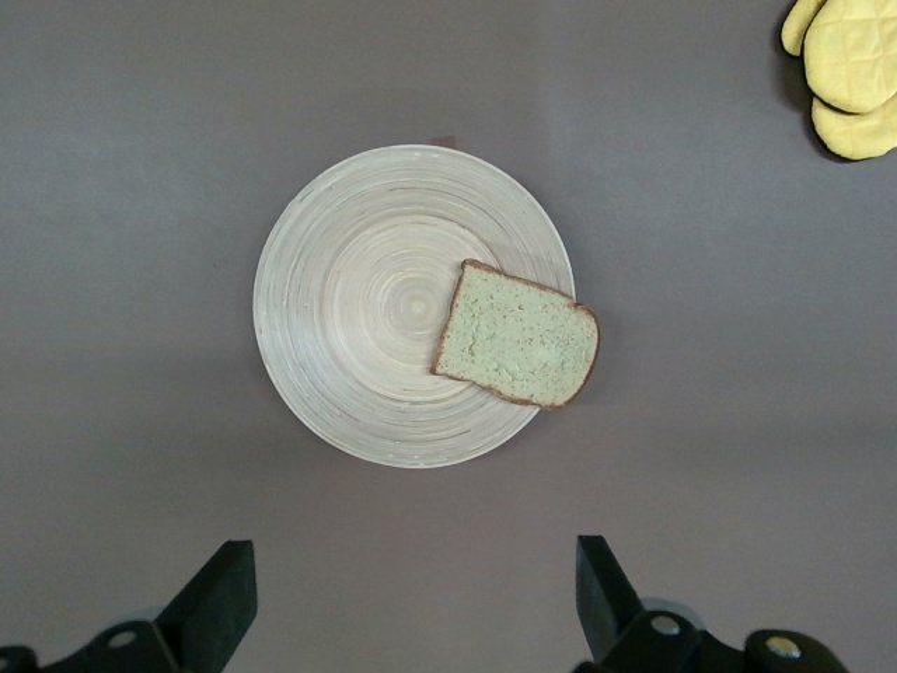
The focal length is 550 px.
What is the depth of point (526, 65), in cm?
50.6
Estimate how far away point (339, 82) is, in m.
0.509
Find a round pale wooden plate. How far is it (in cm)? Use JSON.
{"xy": [365, 307], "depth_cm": 53.7}
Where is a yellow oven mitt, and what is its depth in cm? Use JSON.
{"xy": [847, 69], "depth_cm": 47.1}
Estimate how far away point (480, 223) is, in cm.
51.2
